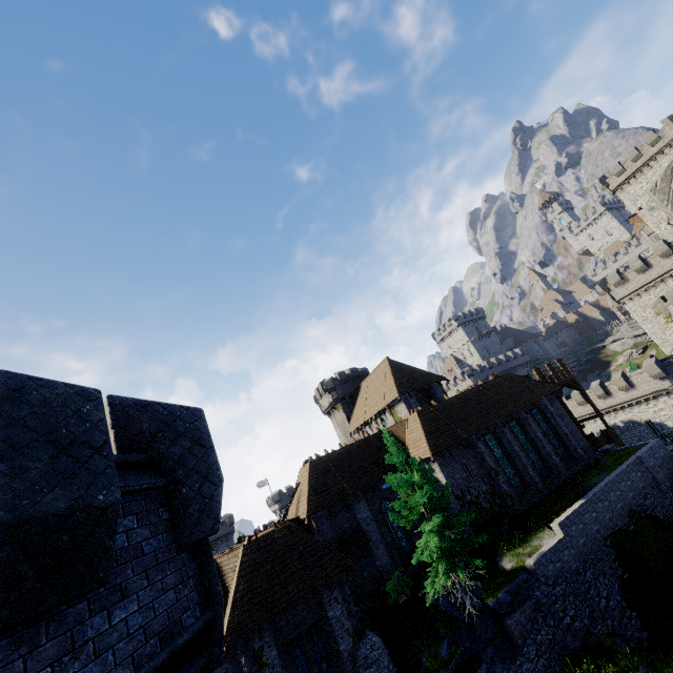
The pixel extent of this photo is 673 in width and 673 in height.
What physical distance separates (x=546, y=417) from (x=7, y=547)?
33.8 metres

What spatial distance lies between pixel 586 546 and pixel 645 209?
2221 inches

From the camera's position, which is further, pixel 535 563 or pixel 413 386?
pixel 413 386

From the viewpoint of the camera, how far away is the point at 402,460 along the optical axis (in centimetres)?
1908

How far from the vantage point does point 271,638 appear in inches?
642

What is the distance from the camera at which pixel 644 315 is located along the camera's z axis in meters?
46.3

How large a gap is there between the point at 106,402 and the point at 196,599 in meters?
2.84

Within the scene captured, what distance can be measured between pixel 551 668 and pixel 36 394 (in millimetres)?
22468

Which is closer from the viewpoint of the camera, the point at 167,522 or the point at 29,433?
the point at 29,433

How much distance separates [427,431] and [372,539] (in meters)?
8.32

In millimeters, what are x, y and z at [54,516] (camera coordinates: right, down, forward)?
(-2152, 1374, 2564)

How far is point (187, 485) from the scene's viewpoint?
4688mm

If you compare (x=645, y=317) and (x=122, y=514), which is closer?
(x=122, y=514)

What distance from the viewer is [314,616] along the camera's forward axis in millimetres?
17406

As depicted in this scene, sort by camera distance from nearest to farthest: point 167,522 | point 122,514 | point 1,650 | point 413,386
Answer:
1. point 1,650
2. point 122,514
3. point 167,522
4. point 413,386

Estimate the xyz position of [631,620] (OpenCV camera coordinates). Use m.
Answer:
(14.96, 14.42, 17.06)

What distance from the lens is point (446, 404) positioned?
2811 centimetres

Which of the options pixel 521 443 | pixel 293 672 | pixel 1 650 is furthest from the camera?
pixel 521 443

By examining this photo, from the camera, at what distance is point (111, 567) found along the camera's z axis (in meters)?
3.34

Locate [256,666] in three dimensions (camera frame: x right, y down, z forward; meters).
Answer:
(-3.78, 15.48, 15.80)

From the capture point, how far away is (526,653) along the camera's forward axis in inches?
603

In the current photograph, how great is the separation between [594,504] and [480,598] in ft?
31.9

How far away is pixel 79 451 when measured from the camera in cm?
300
